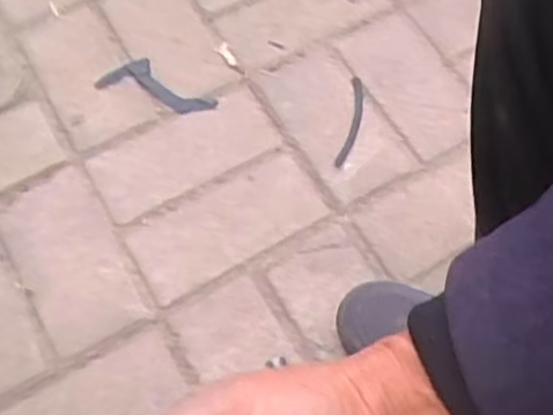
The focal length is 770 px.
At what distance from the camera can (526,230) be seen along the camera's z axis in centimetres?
32.1

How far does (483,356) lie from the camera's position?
0.309 m

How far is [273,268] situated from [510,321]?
1.483 feet

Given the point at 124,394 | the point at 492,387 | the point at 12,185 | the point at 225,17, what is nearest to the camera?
the point at 492,387

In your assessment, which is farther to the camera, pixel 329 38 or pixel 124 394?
pixel 329 38

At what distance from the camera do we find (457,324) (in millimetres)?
319

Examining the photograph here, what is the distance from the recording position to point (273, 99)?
2.747ft

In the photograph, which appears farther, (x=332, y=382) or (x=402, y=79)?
(x=402, y=79)

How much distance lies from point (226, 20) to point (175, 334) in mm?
382

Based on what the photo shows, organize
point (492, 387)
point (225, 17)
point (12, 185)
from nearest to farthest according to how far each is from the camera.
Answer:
point (492, 387) → point (12, 185) → point (225, 17)

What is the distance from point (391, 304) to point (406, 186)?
15.2 centimetres

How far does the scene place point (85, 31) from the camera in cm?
90.8

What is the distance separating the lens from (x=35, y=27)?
921 mm

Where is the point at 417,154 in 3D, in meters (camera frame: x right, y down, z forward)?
(0.147, -0.056, 0.799)

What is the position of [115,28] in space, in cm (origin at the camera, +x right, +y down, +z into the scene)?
(-18.1, -20.4, 91.1)

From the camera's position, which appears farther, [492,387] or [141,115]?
[141,115]

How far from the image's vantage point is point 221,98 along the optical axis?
0.852 meters

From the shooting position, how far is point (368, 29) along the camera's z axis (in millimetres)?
886

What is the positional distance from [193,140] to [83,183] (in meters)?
0.118

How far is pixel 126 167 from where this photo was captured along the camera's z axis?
81.8 centimetres

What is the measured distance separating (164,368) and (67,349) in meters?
0.091

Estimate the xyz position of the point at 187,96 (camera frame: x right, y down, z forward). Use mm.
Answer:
(-95, -121, 861)

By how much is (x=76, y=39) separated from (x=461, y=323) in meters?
0.699
